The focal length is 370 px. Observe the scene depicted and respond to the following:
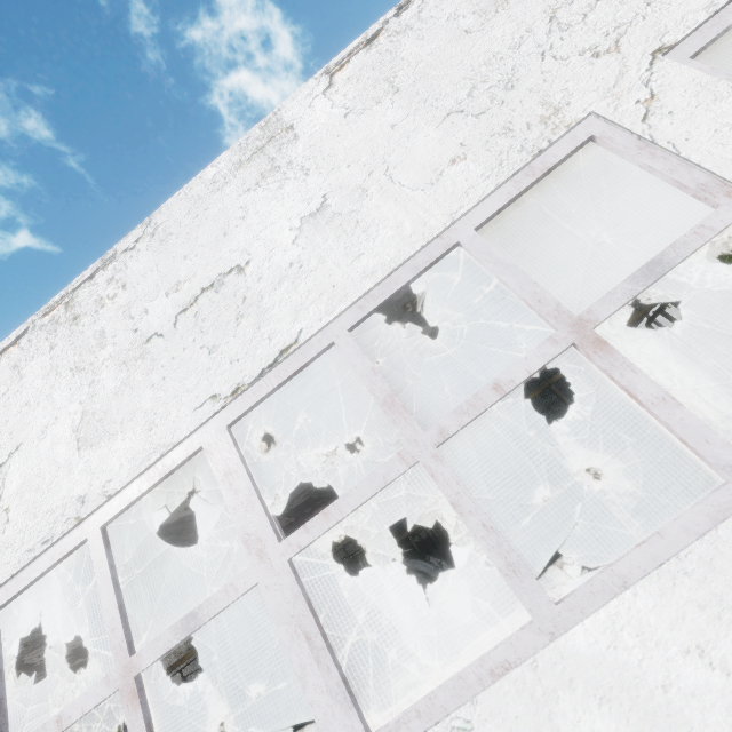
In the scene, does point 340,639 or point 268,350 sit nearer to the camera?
point 268,350

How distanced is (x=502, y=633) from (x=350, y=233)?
27.9ft

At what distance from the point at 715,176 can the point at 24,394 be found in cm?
647

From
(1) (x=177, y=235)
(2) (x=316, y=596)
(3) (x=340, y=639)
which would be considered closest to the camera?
(1) (x=177, y=235)

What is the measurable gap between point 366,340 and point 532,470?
592 inches

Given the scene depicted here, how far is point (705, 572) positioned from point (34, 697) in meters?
20.4

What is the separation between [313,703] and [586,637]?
1.63 m

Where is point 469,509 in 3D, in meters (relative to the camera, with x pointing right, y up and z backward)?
(0.65, -0.90, -2.29)

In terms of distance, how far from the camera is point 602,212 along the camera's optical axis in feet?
29.1

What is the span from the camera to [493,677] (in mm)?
1993

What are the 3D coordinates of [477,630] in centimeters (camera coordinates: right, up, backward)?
(227, -539, -745)

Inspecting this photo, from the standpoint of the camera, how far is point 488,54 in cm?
344

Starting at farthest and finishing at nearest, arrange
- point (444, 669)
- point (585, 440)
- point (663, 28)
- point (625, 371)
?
point (585, 440) > point (444, 669) > point (663, 28) > point (625, 371)

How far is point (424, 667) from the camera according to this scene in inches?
295

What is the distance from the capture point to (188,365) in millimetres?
3383

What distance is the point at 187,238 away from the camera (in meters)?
3.98

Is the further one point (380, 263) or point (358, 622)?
point (358, 622)

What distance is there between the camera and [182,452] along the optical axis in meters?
3.13

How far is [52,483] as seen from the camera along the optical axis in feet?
11.3

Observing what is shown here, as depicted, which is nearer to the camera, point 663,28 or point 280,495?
point 663,28

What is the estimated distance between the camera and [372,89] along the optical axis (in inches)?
150

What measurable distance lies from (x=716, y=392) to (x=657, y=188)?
5.05 meters

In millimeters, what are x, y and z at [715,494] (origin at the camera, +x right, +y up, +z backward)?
(1855, -683, -1943)
